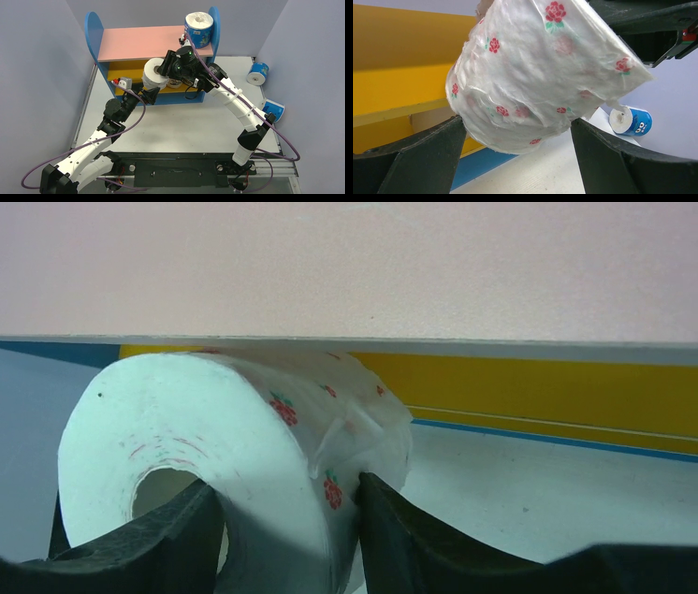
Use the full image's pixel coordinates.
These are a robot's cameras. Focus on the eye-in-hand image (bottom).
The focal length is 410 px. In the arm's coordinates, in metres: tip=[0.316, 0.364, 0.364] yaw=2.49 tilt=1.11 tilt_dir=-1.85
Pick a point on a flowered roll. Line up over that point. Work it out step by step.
Flowered roll: at (185, 426)
Spot straight below the gripper: (487, 473)
Offset right in the picture: about -0.006 m
Offset up in the picture: about 0.014 m
Picture right, in the arm's axes = (cos(yaw), sin(yaw)) = (cos(2.49), sin(2.49)) = (-0.795, 0.606)
Picture up, in the arm's axes = (-sin(yaw), cos(yaw)) = (-0.606, -0.795)
Move = offset right * picture right + offset up * picture up = -0.006 * (-0.795, 0.606) + 0.014 * (-0.606, -0.795) = (-0.004, -0.015) m
New position = tip + move = (0.316, 0.364) + (-0.004, -0.015) = (0.312, 0.349) m
Length of the move = sqrt((-0.004)^2 + (-0.015)^2) = 0.016 m
Lined up before the move (within 0.02 m)? 0.016 < 0.02, so yes
